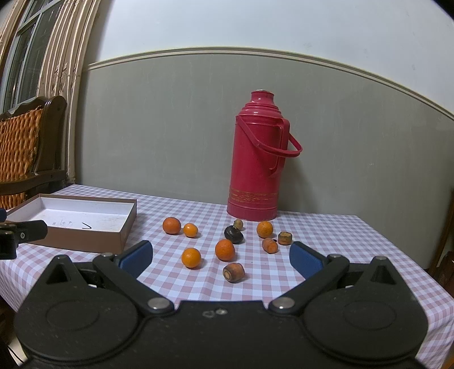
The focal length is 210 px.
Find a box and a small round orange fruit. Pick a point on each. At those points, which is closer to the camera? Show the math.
Box: at (90, 224), depth ≈ 43.4 cm
Small round orange fruit: at (191, 258), depth ≈ 33.1 cm
Compare the depths: 33.1 < 43.4
Answer: small round orange fruit
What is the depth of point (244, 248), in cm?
42.6
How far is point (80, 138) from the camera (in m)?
0.778
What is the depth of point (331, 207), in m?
0.702
